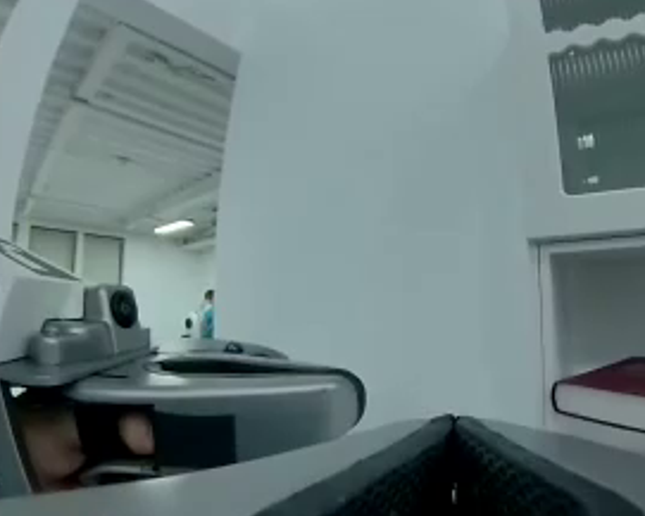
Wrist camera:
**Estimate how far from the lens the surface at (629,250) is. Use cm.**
39.0 cm

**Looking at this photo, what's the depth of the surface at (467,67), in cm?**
80.1 cm

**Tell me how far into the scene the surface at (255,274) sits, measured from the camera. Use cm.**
136.8 cm

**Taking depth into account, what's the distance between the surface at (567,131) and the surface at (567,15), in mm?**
217 mm

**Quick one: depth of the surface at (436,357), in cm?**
82.0 cm

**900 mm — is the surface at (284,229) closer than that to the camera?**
no

